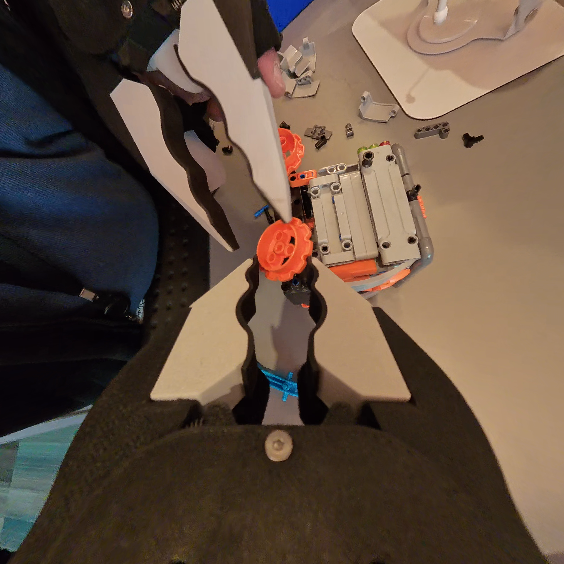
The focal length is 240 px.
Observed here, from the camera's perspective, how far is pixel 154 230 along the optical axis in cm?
31.9

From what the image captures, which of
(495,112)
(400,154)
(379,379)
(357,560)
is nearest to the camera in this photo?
(357,560)

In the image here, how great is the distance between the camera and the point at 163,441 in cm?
5.0

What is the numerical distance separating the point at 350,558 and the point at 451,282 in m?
0.243

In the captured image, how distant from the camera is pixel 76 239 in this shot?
8.53 inches

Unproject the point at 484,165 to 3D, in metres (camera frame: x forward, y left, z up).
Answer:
(0.239, -0.204, 0.118)

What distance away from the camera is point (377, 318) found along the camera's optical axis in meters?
0.088

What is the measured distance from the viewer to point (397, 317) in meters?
0.232

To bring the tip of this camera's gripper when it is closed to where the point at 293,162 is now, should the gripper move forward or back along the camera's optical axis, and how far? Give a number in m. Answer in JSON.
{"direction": "forward", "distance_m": 0.031}

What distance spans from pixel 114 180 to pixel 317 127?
25.6 cm

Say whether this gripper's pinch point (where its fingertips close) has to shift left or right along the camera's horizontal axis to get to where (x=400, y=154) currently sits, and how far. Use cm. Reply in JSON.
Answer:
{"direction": "right", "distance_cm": 8.5}

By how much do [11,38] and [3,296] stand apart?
191 millimetres

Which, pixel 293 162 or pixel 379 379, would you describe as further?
pixel 293 162

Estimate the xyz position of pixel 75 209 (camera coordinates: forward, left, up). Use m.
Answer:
(0.213, 0.187, 0.066)

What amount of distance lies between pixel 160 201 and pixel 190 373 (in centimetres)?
37.6

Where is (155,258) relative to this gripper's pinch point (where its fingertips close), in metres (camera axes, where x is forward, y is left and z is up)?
(0.170, 0.173, 0.017)

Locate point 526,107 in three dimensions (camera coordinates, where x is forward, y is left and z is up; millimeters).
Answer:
(238, -246, 176)

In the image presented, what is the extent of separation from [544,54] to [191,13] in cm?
35.7

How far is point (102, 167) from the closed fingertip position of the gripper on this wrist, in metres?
0.229

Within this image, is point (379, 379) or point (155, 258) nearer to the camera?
point (379, 379)

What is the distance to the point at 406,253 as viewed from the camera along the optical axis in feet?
0.500

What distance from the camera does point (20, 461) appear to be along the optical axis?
177.1 centimetres

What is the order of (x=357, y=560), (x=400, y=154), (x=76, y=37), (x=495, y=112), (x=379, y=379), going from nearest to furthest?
(x=357, y=560)
(x=379, y=379)
(x=76, y=37)
(x=400, y=154)
(x=495, y=112)

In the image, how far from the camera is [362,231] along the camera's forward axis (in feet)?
0.543

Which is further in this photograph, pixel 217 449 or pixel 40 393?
pixel 40 393

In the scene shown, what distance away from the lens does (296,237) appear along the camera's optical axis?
0.141 metres

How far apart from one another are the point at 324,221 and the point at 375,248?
0.136 ft
